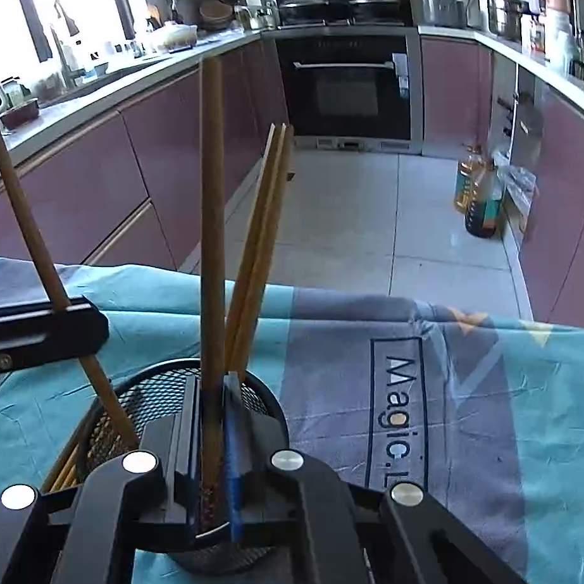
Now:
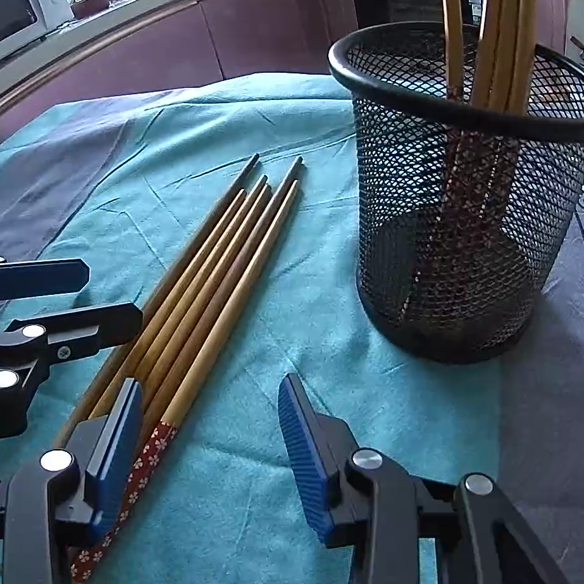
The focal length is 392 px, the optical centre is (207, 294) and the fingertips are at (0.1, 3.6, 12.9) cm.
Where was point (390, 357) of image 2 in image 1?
[168, 565]
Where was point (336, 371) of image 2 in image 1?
[137, 568]
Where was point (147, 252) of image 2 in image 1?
[30, 464]
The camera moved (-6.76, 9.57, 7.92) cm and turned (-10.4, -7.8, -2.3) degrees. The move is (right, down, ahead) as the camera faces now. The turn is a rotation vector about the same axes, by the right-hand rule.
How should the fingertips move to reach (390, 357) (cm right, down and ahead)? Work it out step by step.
In image 1: (168, 565)
Lens distortion: too large to triangulate
Estimated depth ~ 13.0 cm
Right of the camera ~ 6.7 cm
Down from the camera ~ 2.3 cm
Offset = (right, down, depth) - fingertips = (6.7, 2.3, 13.0) - (0.1, 3.6, 12.9) = (6.6, -1.3, 0.1) cm
Between the fingers? no
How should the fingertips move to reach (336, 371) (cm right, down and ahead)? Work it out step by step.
In image 1: (137, 568)
Lens distortion: too large to triangulate
Estimated depth ~ 13.4 cm
Right of the camera ~ 4.6 cm
Down from the camera ~ 2.8 cm
Offset = (right, down, depth) - fingertips = (4.6, 2.8, 13.4) - (0.1, 3.6, 12.9) = (4.5, -0.8, 0.5) cm
Between the fingers? maybe
